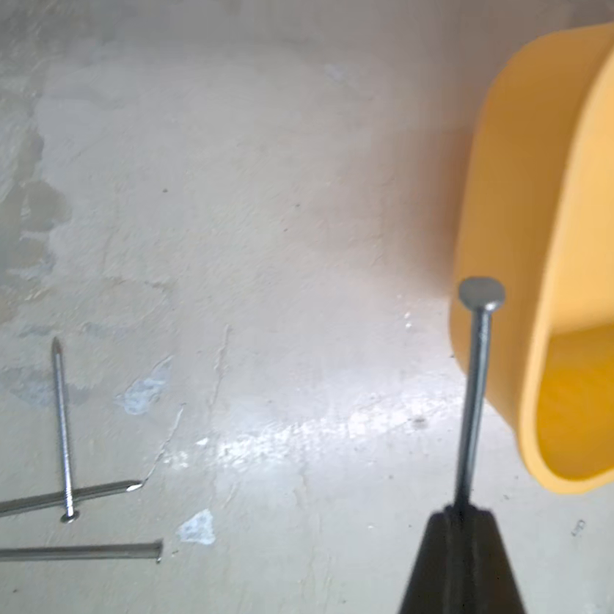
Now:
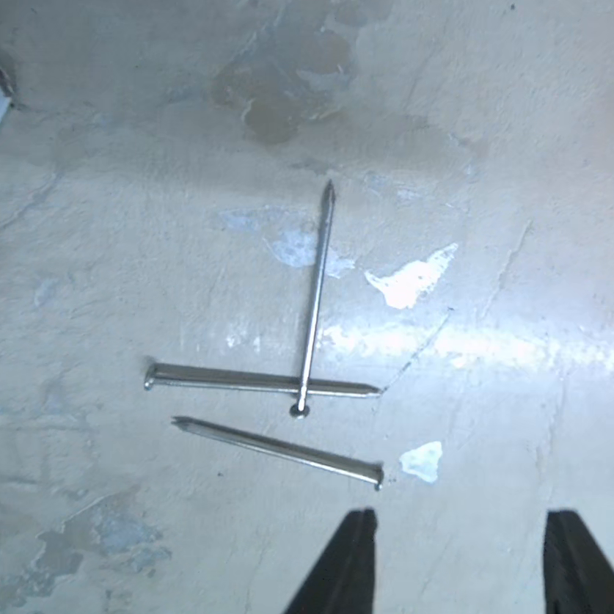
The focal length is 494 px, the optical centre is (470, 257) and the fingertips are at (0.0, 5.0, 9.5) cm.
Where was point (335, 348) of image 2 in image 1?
[92, 459]
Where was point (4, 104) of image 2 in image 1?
out of view
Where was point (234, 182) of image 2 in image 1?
out of view
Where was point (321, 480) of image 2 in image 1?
[110, 570]
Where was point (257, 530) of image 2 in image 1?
out of view
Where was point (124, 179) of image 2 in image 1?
out of view
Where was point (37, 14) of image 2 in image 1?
out of view
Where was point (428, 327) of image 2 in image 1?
[168, 423]
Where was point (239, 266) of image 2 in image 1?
out of view
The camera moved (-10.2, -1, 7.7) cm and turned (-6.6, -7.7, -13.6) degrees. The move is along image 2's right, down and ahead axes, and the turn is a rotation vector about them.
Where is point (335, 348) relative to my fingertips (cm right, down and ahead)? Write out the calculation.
Match in image 1: (92, 459)
Lens distortion: small
With the camera's turn undone = (92, 459) rotated by (6.6, 7.7, 13.6) degrees = (171, 306)
Parallax in x = 171 - 335 = -164 px
Pixels from centre = 171 - 470 = -299 px
Depth = (focal length × move right - pixels from centre × move ahead) / parallax = (494 × (-10.2) - (-299) × 7.7) / (-164) = (-5038.8 - (-2302.3)) / (-164) = -2736.5 / (-164) = 16.7 cm
Right of the camera ≈ -4.5 cm
Down from the camera ≈ 2.9 cm
Offset = (right, down, depth) - fingertips = (-4.5, 2.9, 16.7) - (0.0, 5.0, 9.5) = (-4.5, -2.1, 7.2) cm
Would the fingertips close on that exact spot? no
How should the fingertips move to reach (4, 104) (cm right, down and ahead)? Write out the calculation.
Match in image 1: out of view, so can't triangulate
Depth by eye ≈ 12.9 cm
Right of the camera ≈ -12.2 cm
Down from the camera ≈ -3.8 cm
Offset = (right, down, depth) - fingertips = (-12.2, -3.8, 12.9) - (0.0, 5.0, 9.5) = (-12.2, -8.8, 3.4) cm
Would the fingertips close on that exact spot? no
